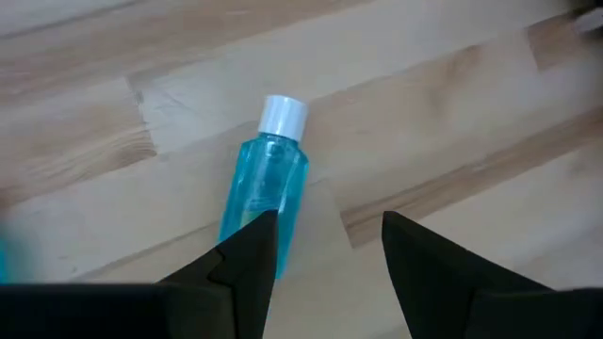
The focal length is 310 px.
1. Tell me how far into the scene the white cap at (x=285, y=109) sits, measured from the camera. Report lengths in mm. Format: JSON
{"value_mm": 147}
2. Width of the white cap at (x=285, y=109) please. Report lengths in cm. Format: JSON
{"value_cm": 2.0}
